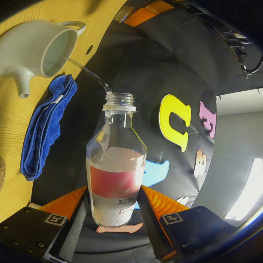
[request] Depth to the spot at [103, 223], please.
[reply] around 10.3 centimeters
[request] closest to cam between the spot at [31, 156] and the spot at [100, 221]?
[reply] the spot at [100, 221]
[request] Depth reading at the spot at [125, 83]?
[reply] around 57.4 centimeters
